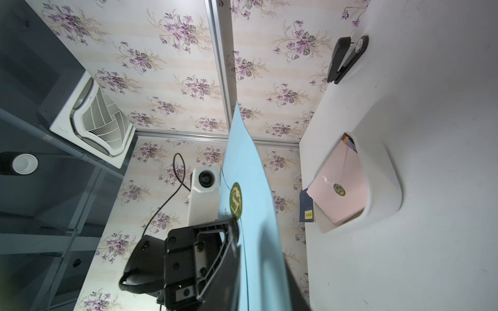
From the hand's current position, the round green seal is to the left.
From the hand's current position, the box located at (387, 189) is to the right.
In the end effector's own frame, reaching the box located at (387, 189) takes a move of 214 mm right, 80 mm down and 162 mm forward.
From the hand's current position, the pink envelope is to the right.
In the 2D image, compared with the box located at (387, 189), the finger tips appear lower.
